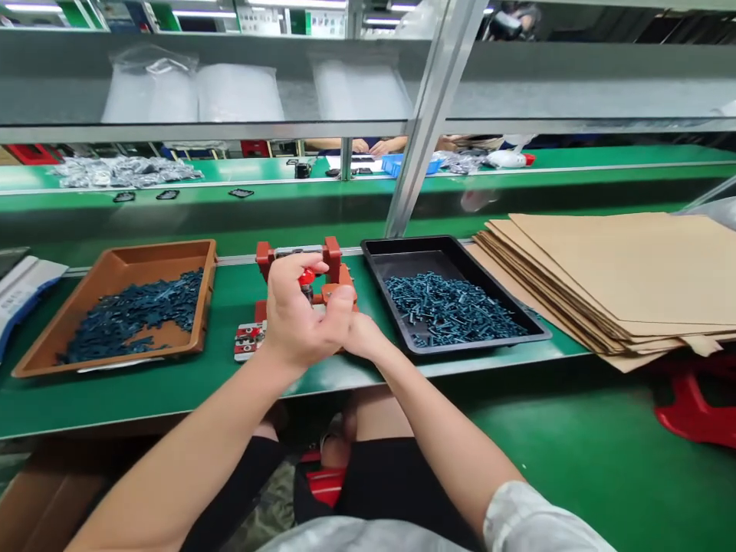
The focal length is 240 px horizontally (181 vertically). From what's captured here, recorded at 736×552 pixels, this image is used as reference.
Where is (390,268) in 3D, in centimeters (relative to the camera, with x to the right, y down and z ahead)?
(6.3, -2.9, 73.9)

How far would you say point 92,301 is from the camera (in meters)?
0.418

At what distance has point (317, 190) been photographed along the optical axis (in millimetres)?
1104

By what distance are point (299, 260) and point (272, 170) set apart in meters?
3.927

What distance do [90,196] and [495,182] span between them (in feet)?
6.622

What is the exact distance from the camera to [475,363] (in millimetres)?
461

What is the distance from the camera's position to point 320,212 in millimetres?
1094

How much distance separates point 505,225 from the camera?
2.362 feet

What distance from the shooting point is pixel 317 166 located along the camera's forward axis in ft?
4.020

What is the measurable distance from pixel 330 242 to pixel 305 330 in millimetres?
184

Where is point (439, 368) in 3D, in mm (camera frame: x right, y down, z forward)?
(124, 217, 445)

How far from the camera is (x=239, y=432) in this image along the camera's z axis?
216mm

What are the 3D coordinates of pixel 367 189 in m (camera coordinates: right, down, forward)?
(-0.011, -0.562, 1.178)

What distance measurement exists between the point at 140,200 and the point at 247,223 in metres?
0.435

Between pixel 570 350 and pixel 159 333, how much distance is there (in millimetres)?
780

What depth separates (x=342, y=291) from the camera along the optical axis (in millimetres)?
203

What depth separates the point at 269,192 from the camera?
0.968m
